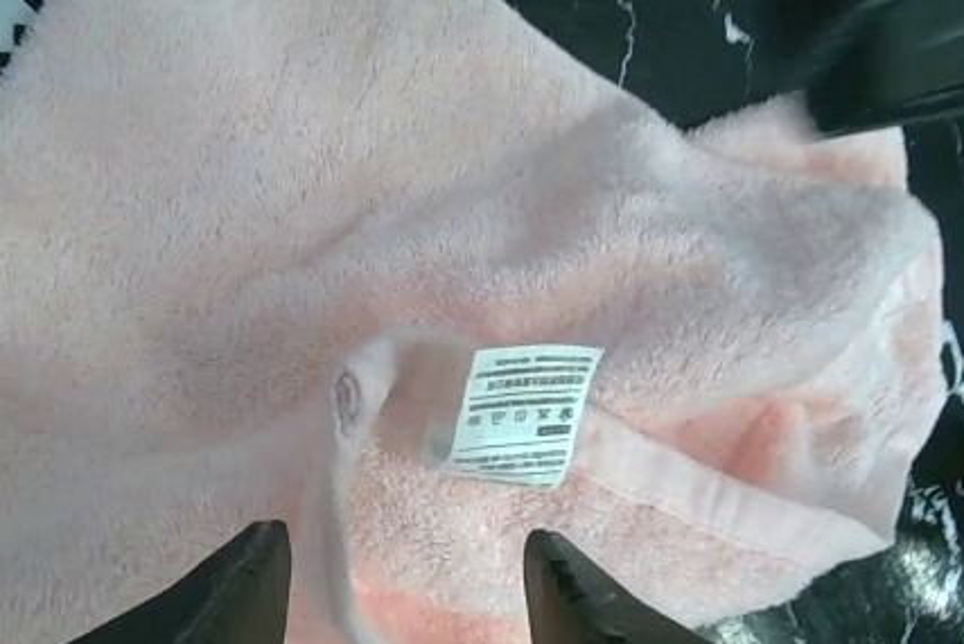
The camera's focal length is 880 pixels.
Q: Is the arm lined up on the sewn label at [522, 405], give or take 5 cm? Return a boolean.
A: True
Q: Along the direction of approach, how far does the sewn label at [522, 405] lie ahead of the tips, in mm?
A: 29
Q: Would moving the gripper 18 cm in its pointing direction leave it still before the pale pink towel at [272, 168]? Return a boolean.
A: False
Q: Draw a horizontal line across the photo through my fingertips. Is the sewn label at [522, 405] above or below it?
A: Above
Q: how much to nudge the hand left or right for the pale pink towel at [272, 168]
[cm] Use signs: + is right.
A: -3.4
